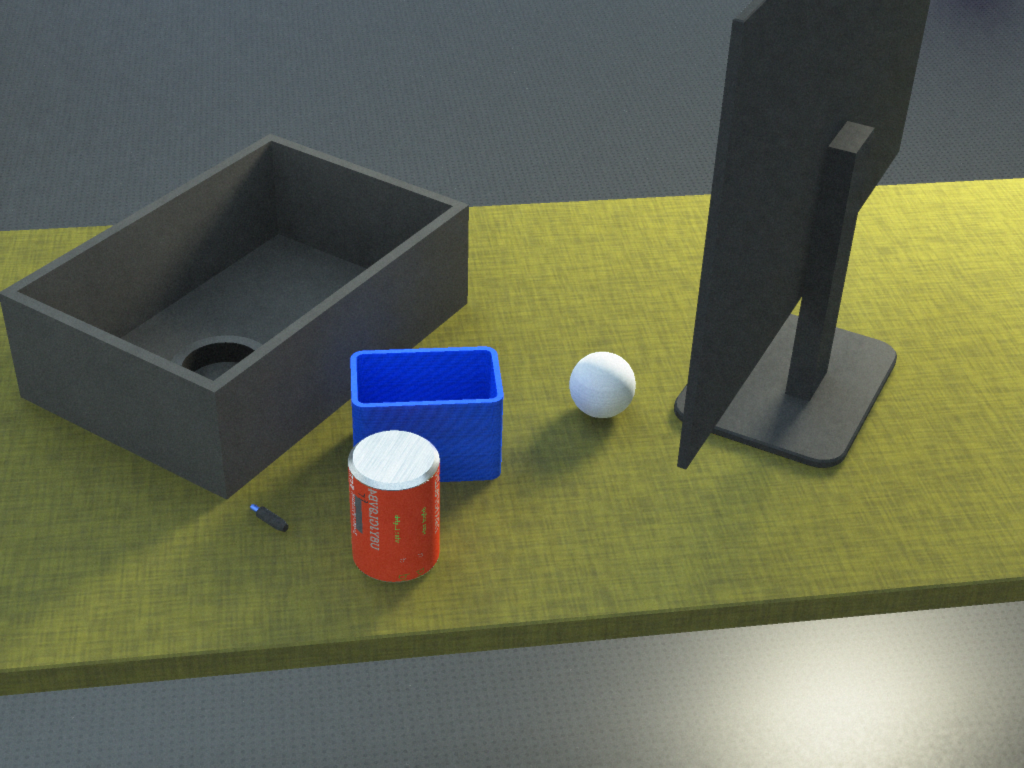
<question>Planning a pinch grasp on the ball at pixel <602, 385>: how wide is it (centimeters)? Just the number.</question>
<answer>6</answer>
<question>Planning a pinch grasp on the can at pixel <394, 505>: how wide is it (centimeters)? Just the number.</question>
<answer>7</answer>
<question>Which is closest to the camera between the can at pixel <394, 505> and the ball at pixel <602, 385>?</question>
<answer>can</answer>
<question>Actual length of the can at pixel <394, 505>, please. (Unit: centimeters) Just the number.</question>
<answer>13</answer>
